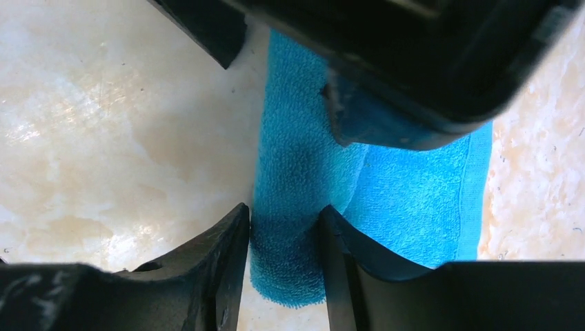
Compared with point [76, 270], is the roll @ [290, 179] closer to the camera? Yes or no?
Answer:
No.
